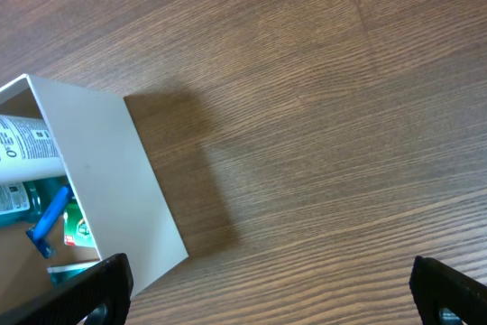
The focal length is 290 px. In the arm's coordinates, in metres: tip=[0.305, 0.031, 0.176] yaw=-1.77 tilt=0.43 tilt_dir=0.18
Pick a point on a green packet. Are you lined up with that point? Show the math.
Green packet: pixel (76, 231)
Spot straight below the gripper: (312, 191)
Error right in the image ≈ -0.239 m
Error up in the image ≈ -0.044 m
Image right, in the arm's axes = (cos(yaw), sin(yaw)) = (cos(-1.77), sin(-1.77)) = (-0.198, -0.980)
Image up, in the arm's axes = (-sin(yaw), cos(yaw)) = (0.980, -0.198)
Move = error right × image right + error up × image up = -0.239 × (-0.198, -0.980) + (-0.044) × (0.980, -0.198) = (0.004, 0.243) m
New position = tip + move = (0.305, 0.031) + (0.004, 0.243) = (0.309, 0.274) m
Distance to move = √(0.004² + 0.243²) = 0.243 m
Lined up (within 0.02 m)? 0.243 ≥ 0.02, so no
